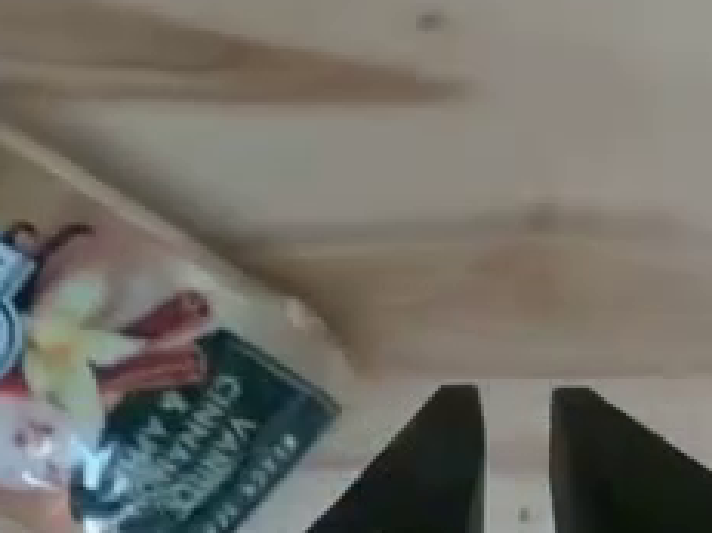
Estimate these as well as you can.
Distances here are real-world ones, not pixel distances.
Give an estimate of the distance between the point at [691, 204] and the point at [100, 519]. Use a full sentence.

The point at [100, 519] lies at a distance from the point at [691, 204] of about 114mm.

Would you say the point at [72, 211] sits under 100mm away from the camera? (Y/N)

N.

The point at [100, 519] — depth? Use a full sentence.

The camera is separated from the point at [100, 519] by 175mm.

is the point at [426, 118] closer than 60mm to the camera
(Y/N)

N.

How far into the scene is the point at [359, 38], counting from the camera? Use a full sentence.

The estimated depth of the point at [359, 38] from the camera is 152mm.

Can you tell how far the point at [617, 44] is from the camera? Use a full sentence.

The point at [617, 44] has a depth from the camera of 155mm.

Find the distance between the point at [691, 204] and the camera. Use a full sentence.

Along the camera's viewing axis, the point at [691, 204] is 167mm out.

